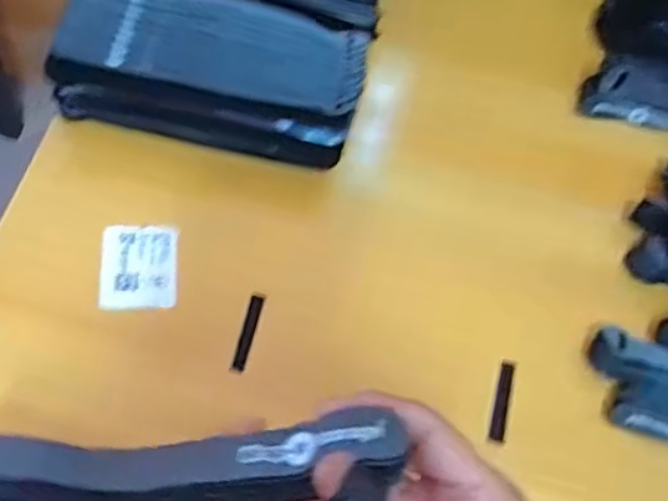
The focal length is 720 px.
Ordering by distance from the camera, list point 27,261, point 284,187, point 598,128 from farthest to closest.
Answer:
point 598,128 > point 284,187 > point 27,261

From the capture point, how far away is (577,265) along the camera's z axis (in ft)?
2.246

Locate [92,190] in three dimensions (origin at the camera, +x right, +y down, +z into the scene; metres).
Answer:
(-0.175, -0.043, 0.499)

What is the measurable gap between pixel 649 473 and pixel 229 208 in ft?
1.216

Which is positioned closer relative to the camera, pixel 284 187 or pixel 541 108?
pixel 284 187

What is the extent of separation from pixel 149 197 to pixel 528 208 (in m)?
0.361

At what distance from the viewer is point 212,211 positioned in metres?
0.541

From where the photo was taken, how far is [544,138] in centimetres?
70.3

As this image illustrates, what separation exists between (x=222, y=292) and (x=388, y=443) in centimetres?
30.0

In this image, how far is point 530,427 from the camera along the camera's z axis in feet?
2.107

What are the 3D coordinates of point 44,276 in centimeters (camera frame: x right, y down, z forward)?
(-19.9, 1.8, 46.8)

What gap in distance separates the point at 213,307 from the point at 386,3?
14.52 inches

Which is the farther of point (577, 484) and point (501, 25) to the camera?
point (501, 25)

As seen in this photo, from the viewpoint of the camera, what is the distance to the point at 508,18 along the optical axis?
2.336ft

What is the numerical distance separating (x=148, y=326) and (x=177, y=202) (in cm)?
9.5

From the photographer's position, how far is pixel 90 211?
495 mm

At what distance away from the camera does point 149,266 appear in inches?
18.35

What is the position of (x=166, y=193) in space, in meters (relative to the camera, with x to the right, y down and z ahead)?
(-0.128, -0.043, 0.528)

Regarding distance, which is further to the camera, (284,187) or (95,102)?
(284,187)

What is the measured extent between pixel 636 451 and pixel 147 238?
0.404 meters

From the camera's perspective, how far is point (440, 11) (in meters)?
0.721

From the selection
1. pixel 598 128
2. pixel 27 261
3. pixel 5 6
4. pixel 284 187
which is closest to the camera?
pixel 27 261

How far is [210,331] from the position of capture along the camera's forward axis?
0.532 metres
